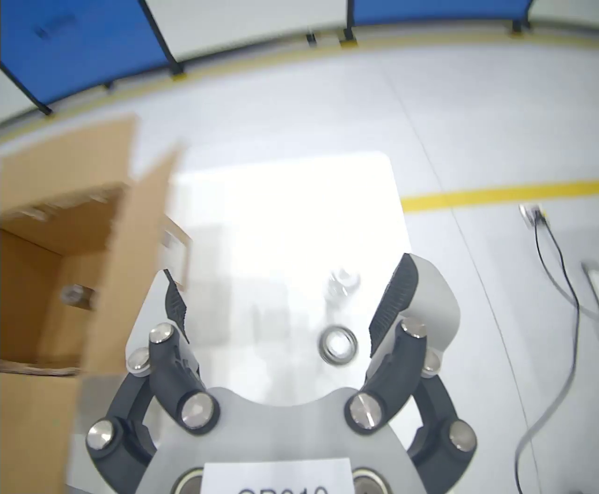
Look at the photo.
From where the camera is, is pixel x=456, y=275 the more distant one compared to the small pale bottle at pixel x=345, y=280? Yes
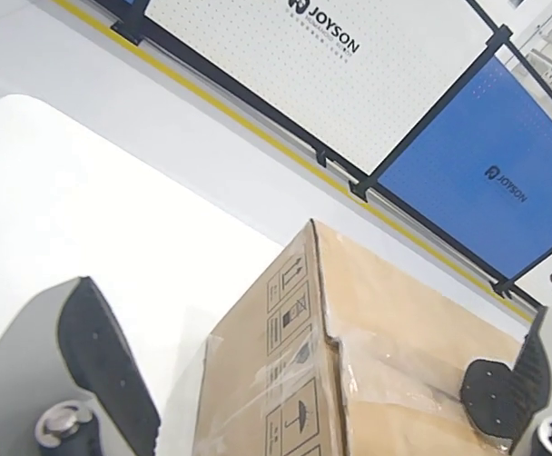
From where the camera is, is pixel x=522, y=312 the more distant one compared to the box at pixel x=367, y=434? Yes
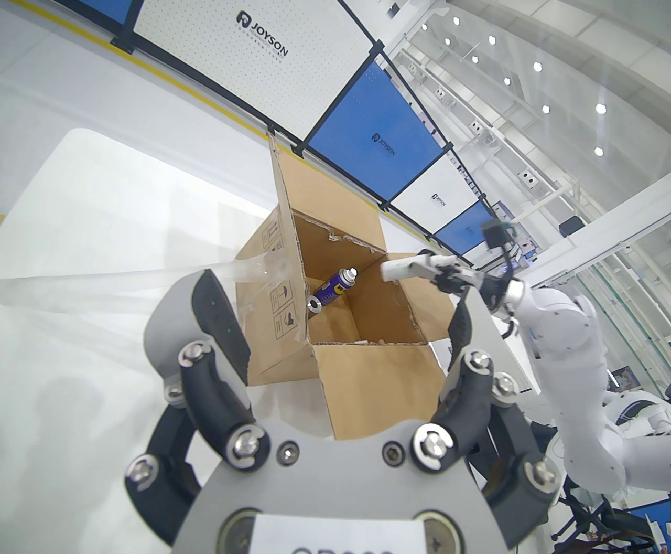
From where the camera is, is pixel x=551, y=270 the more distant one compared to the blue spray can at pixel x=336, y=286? Yes
